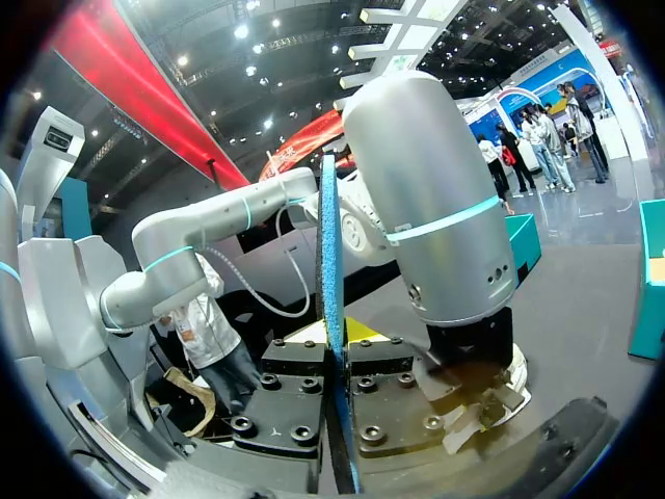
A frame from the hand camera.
(1) For this photo, is pixel (361, 148) or pixel (432, 245) closer to the camera?
Solution: Pixel (432, 245)
(2) whats closer to the camera pixel (450, 194) or pixel (194, 164)
Solution: Pixel (450, 194)
(3) How far does the camera sit from pixel (408, 270)?
Solution: 14.9 cm
(4) What's the as-the-crow-flies distance from pixel (408, 270) to pixel (361, 148)?
Solution: 9.4 cm
